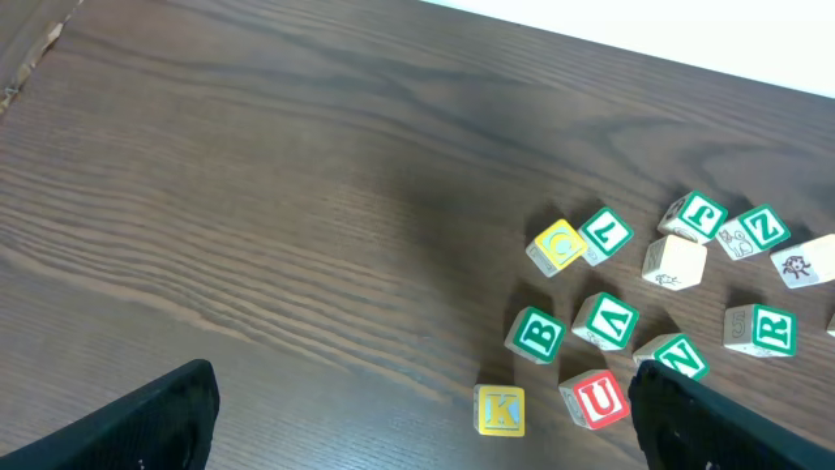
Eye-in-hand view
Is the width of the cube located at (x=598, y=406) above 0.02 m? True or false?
true
